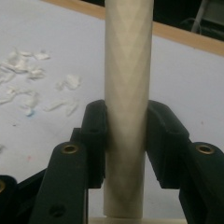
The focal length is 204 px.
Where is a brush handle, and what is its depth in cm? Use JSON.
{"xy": [127, 93], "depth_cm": 8.8}
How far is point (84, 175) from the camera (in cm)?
6.1
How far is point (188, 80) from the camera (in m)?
0.295
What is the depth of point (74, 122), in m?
0.237
